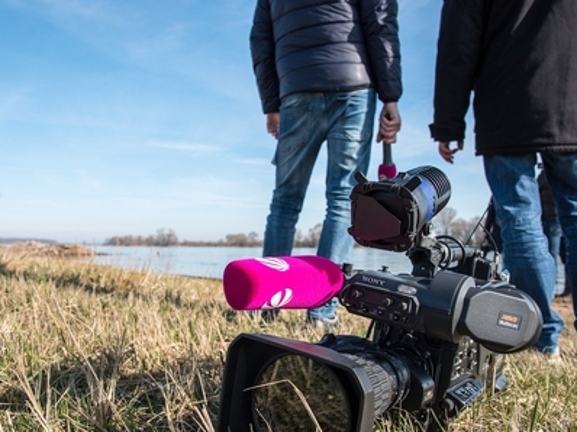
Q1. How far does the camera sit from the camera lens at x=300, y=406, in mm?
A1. Roughly 762 millimetres.

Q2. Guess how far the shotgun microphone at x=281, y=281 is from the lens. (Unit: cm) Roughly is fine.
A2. The depth is 70 centimetres.

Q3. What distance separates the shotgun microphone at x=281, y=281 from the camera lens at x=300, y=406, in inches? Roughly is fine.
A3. About 6 inches, straight-line.

